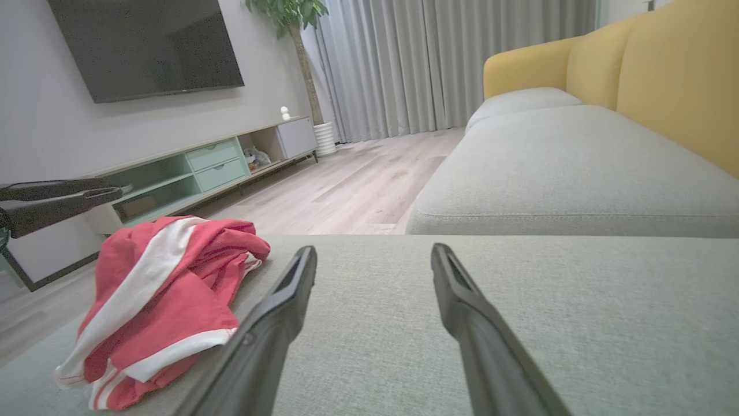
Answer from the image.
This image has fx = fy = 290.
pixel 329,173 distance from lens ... 2568 millimeters
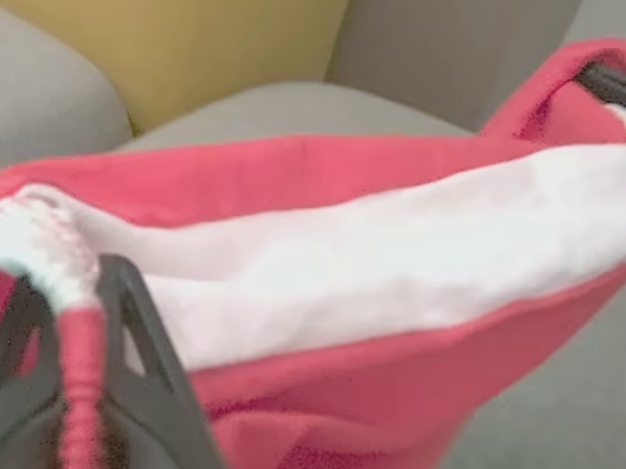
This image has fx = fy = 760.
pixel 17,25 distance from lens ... 729 millimeters
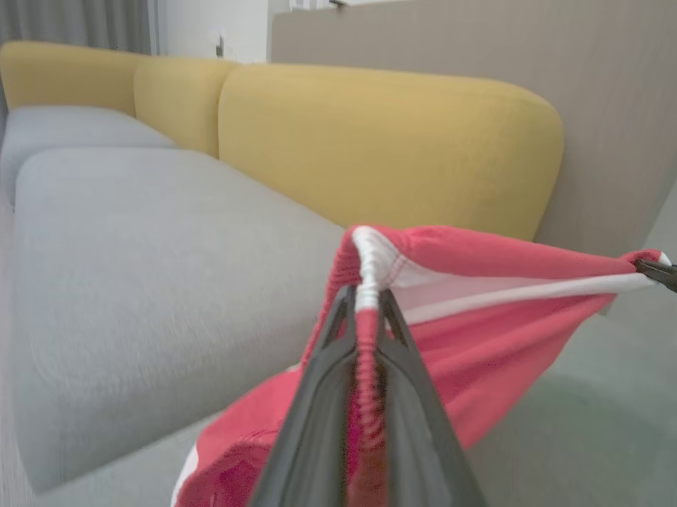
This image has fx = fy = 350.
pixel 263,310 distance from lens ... 446 millimeters
